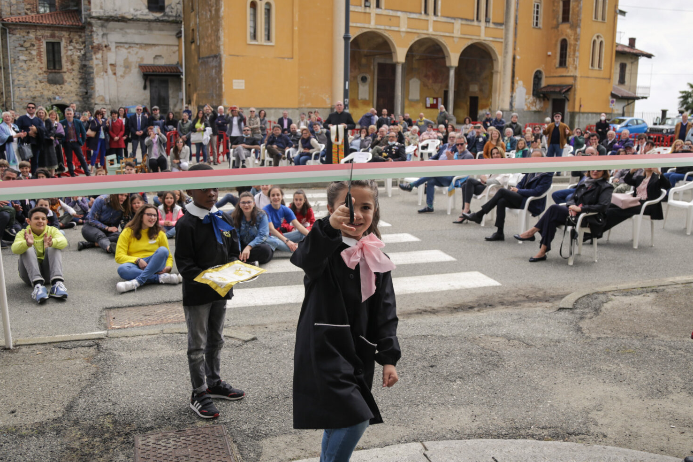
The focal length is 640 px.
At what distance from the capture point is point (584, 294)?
297 inches

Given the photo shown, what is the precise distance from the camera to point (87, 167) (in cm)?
1799

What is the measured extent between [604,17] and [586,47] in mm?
3038

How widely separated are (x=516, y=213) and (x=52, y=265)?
7.80 m

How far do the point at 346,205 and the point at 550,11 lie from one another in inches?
1873

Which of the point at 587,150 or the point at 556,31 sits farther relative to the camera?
the point at 556,31

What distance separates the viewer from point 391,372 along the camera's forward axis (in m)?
3.14

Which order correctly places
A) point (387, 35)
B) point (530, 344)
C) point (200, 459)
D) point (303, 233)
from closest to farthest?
point (200, 459), point (530, 344), point (303, 233), point (387, 35)

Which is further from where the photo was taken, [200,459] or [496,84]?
[496,84]

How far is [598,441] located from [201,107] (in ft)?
103

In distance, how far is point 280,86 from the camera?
111 feet

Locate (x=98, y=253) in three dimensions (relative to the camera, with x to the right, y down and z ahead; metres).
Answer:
(-3.91, 0.36, 10.07)

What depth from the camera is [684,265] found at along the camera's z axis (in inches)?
370

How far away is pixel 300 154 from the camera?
770 inches

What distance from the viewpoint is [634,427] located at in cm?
437

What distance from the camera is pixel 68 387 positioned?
502 centimetres

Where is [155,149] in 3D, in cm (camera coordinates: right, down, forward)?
(-564, -242, 1888)

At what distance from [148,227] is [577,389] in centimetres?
600

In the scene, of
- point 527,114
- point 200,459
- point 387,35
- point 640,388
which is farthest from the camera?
point 527,114

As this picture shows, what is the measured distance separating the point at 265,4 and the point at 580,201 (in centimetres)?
2696

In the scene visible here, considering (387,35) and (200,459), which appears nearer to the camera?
(200,459)

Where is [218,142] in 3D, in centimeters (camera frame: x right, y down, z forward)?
(-470, -324, 2352)

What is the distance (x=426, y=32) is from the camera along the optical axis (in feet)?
132
